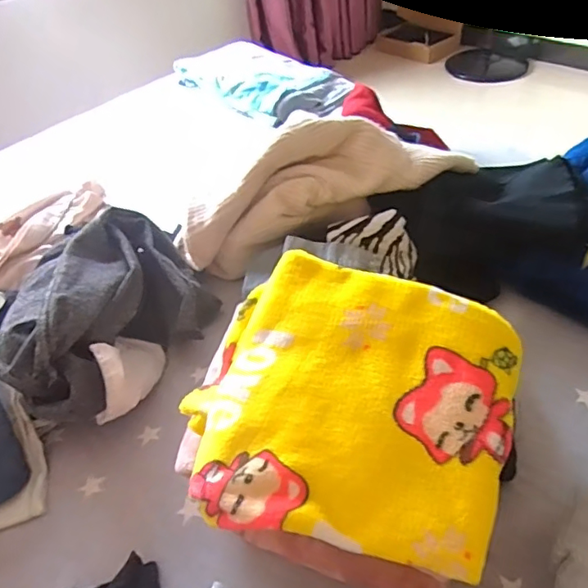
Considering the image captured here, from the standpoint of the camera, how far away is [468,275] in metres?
0.819

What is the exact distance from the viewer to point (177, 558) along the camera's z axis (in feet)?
1.907

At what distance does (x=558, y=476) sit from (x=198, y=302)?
53.9 centimetres

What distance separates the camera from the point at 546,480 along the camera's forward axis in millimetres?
596

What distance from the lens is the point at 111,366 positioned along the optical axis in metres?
0.649

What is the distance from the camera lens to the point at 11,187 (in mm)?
1388

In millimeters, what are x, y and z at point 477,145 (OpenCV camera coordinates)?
(400, -323, 1145)

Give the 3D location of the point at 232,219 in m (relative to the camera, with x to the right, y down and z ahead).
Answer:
(-0.097, -0.117, 0.829)

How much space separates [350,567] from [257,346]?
0.240 m

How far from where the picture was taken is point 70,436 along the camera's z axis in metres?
0.718

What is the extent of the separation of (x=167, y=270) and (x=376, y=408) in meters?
0.439

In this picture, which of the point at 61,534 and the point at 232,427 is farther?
the point at 61,534

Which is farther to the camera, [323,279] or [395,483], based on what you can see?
[323,279]

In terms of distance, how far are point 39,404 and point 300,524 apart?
412mm

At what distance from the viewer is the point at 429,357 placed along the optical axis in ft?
1.671

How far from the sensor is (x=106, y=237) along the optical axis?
80.6 centimetres

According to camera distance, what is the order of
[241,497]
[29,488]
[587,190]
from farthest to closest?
[587,190] → [29,488] → [241,497]

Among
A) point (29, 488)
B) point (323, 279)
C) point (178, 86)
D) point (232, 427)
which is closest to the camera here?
point (232, 427)

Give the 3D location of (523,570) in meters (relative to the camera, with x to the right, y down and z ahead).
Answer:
(0.237, 0.285, 0.543)

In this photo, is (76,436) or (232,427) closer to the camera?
(232,427)

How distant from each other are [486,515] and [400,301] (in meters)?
0.211

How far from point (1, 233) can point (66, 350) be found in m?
0.504

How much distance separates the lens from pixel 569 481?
591mm
